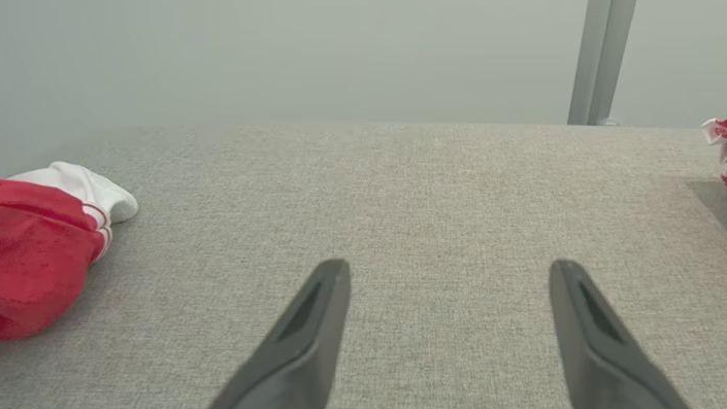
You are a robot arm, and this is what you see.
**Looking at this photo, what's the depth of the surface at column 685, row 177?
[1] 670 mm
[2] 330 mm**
2

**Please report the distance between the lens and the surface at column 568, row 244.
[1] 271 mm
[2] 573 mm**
1

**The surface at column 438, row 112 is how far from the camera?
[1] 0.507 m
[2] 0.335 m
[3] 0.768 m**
3

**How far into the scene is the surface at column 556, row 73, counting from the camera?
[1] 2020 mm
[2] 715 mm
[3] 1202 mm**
2

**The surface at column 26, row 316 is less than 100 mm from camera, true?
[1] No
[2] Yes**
1

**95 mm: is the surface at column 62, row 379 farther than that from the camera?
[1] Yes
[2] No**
1

